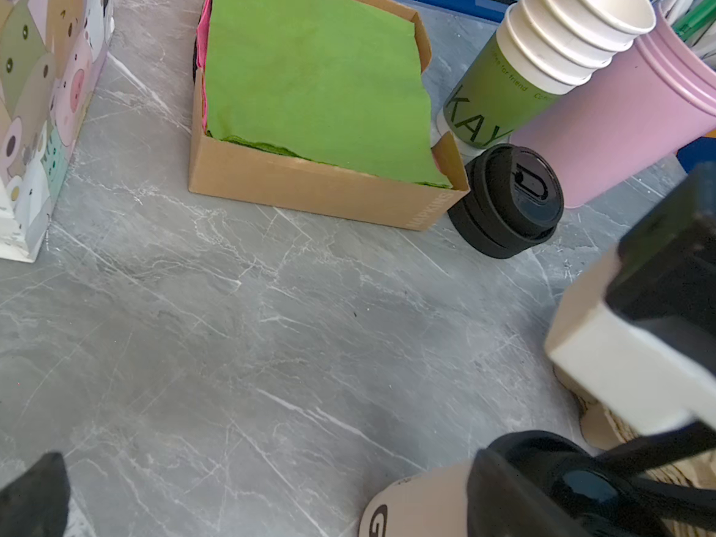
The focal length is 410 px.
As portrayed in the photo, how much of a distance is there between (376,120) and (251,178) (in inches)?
4.73

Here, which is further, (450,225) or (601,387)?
(450,225)

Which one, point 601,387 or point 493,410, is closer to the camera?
point 601,387

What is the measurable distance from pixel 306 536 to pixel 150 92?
307 mm

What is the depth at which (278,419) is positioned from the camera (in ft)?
0.83

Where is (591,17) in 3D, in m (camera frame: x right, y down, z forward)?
(0.161, -0.168, 0.323)

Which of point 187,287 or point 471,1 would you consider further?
point 471,1

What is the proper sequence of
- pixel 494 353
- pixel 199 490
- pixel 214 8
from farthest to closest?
1. pixel 494 353
2. pixel 214 8
3. pixel 199 490

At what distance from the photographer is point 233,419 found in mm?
239

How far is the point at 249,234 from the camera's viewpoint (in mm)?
291

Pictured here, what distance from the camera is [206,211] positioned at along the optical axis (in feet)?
0.92

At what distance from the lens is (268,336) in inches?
10.60

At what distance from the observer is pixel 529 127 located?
1.572 feet

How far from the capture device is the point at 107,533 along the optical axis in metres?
0.19

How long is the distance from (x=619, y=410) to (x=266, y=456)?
185 mm

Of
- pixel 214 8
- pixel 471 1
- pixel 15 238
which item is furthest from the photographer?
pixel 471 1

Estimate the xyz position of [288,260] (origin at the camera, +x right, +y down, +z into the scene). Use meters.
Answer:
(-0.053, -0.005, 0.299)

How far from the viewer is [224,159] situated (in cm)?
25.3

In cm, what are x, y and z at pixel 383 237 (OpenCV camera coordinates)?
(1.8, -2.5, 35.3)

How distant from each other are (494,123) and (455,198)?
12.1 centimetres

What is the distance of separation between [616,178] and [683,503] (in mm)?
347

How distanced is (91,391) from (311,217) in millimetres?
190

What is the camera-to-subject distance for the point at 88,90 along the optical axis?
0.841 ft
